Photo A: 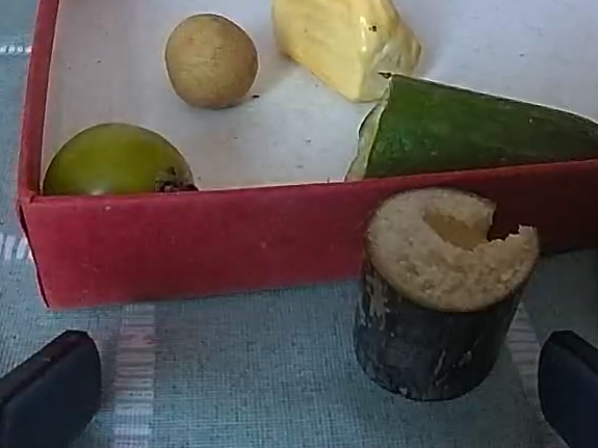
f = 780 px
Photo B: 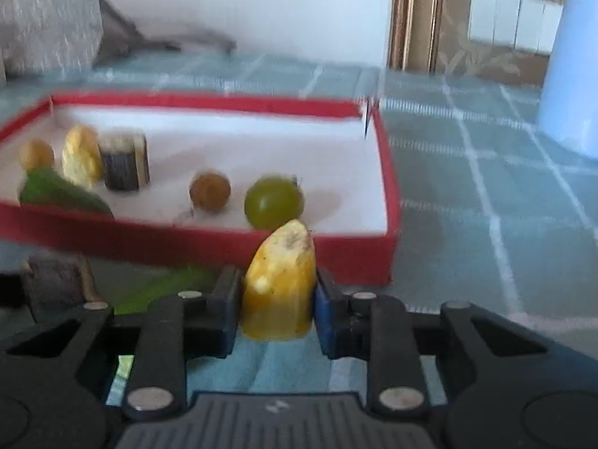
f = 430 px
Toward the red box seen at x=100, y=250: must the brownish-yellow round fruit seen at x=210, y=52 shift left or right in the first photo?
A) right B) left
B

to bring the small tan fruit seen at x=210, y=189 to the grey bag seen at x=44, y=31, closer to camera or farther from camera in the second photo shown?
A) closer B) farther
B

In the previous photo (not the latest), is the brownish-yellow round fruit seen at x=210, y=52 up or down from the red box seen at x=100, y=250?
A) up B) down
A

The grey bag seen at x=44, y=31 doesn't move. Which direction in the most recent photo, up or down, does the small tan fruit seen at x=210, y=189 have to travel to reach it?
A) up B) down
A

